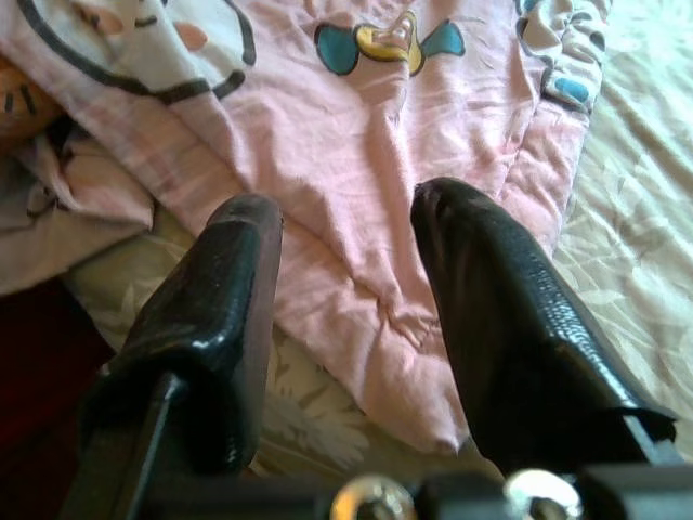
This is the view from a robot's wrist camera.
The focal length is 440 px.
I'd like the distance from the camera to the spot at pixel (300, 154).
29.9 centimeters.
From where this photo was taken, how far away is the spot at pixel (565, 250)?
28.7 centimeters.
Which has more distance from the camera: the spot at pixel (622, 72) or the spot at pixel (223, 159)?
The spot at pixel (622, 72).
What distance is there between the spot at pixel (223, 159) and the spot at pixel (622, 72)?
37.5 centimeters.
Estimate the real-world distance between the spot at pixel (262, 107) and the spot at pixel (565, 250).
23.2 centimeters.
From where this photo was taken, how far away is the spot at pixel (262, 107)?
31.1 centimeters.
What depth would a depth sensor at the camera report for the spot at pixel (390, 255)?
26.4 centimeters.
